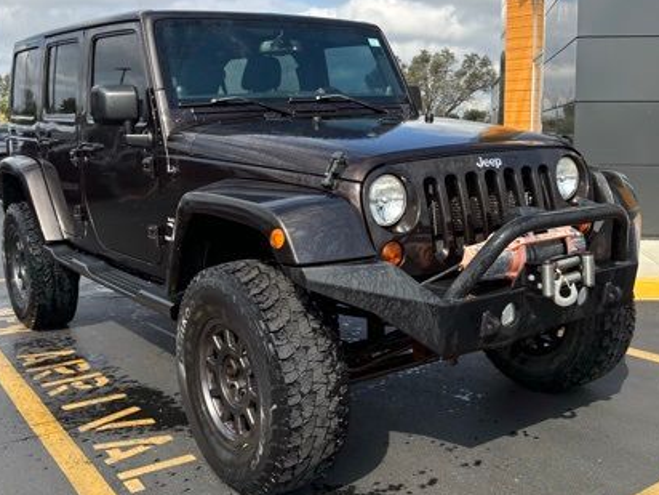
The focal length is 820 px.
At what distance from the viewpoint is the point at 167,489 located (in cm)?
339

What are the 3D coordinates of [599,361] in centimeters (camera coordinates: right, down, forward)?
(133, 56, 401)

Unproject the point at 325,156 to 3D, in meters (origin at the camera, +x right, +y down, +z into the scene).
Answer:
(-0.01, -0.35, 3.17)

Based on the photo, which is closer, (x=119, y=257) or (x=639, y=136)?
(x=119, y=257)

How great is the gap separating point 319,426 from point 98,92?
6.46ft

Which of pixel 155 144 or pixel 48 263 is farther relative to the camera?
pixel 48 263

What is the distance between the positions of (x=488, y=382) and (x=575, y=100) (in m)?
5.18

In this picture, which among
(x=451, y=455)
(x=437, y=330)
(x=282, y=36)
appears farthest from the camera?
(x=282, y=36)

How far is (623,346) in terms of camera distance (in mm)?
4000

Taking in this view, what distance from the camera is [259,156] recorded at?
342 cm

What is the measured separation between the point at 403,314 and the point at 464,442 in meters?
1.24

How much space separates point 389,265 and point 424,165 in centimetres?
47

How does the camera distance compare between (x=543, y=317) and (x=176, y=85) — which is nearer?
(x=543, y=317)

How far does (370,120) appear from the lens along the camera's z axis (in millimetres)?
4074

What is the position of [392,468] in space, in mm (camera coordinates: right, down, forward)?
(273, 949, 3540)

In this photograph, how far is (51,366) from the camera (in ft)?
16.7

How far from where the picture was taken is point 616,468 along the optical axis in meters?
3.47

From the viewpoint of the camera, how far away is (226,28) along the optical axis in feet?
14.0

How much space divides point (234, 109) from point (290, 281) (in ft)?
4.22

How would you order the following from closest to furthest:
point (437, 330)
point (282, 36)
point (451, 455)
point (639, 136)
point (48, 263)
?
point (437, 330) < point (451, 455) < point (282, 36) < point (48, 263) < point (639, 136)

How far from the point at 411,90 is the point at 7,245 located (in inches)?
126

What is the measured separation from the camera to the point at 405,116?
4.37 meters

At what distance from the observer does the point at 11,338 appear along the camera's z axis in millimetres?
5718
